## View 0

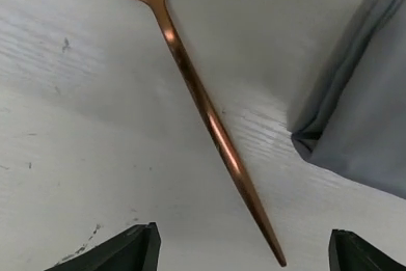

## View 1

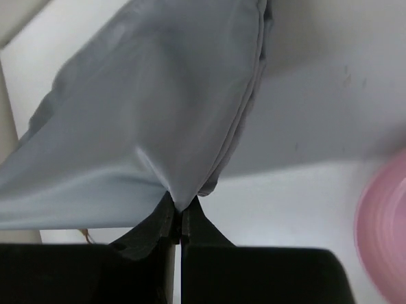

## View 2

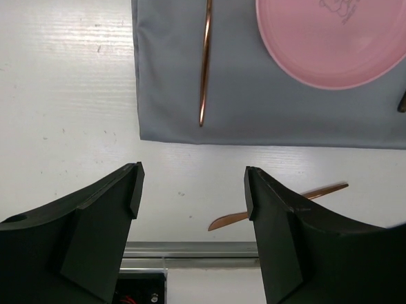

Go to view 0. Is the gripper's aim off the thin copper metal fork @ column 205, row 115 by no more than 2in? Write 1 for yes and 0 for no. 1
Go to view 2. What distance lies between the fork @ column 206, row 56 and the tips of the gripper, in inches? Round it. 8in.
